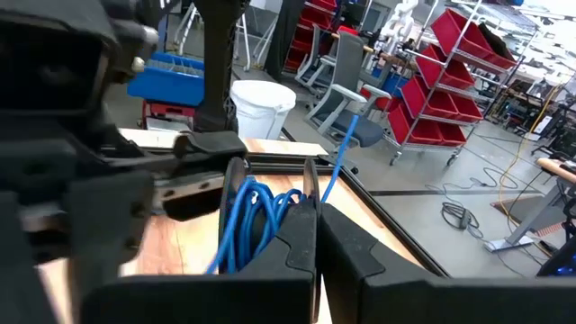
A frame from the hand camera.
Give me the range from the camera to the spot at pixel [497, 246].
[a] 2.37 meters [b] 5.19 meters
[a]
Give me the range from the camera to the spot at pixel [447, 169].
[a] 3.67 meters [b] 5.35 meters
[a]
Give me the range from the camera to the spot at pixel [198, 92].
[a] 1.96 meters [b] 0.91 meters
[a]
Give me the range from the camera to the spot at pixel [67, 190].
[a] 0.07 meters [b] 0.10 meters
[b]
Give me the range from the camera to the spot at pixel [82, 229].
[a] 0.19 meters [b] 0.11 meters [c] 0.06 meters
[b]
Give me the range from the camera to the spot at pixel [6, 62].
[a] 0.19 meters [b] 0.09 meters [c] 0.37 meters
[b]
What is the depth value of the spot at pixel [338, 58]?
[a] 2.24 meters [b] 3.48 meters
[a]
